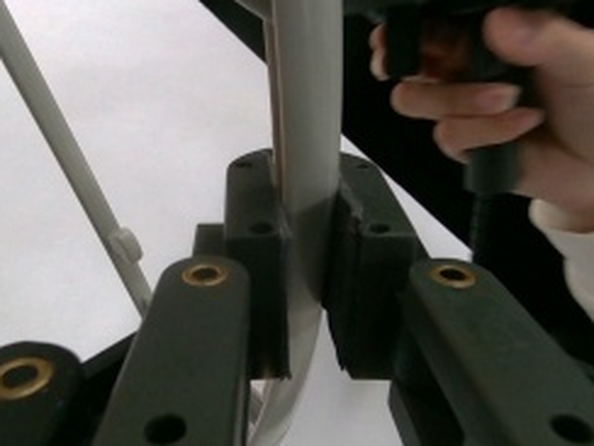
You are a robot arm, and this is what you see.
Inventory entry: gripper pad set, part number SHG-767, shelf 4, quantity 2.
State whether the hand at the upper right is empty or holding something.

Holding something

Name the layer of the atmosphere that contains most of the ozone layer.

The stratosphere

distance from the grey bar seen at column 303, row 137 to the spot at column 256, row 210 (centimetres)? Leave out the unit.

1.5

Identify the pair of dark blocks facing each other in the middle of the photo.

They are the jaws of a gripper.

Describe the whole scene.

A dark gripper with brass-coloured rings at its joints is closed around a smooth, pale grey curved piece. A thinner pale rod runs diagonally on the left, against a plain whitish background. At the upper right, a person's hand grips a dark handle in front of a black area.

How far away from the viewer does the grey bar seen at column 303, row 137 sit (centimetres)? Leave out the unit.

9.3

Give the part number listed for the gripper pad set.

The part number of the gripper pad set is SHG-767.

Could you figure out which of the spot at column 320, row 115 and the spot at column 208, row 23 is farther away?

spot at column 208, row 23

